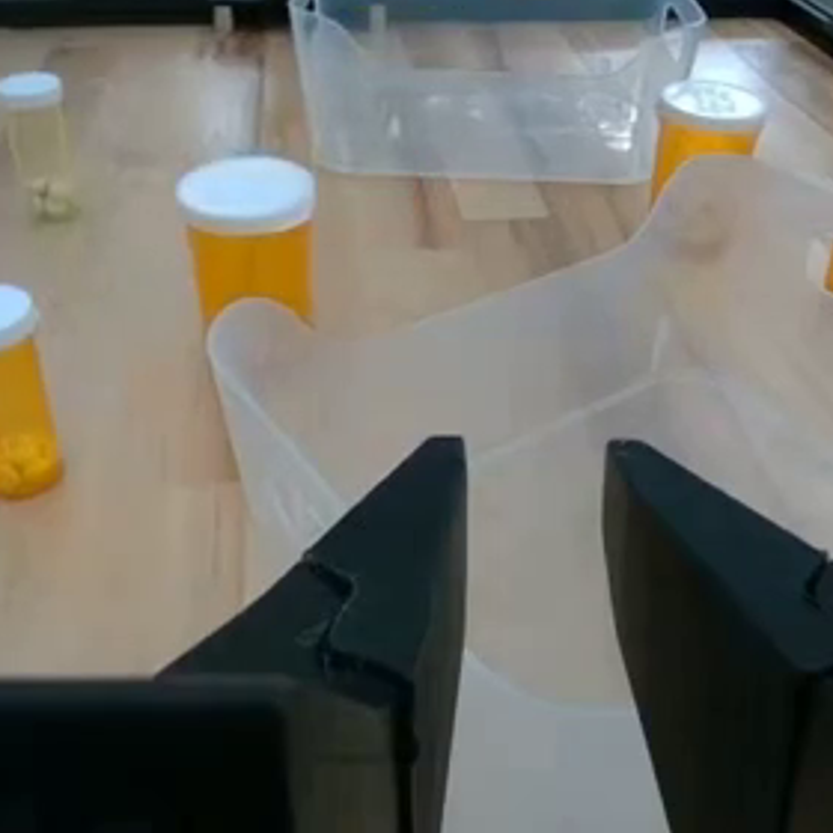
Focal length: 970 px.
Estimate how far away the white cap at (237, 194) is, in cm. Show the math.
Real size ≈ 4.5 cm
Opposite edges: (177, 194), (313, 194)
Size in pixels = 313 − 177 = 136 px
Distance from the camera = focal length × real size ÷ size in pixels = 970 × 4.5 ÷ 136 = 32.1 cm
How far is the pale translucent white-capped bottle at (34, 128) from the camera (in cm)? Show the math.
Real size ≈ 6.6 cm
Opposite edges: (25, 72), (49, 219)
Size in pixels = √((49 − 25)² + (219 − 72)²) = 149 px
Distance from the camera = focal length × real size ÷ size in pixels = 970 × 6.6 ÷ 149 = 43.0 cm
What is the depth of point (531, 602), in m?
0.265
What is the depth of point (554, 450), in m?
0.321
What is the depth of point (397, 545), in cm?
7.8
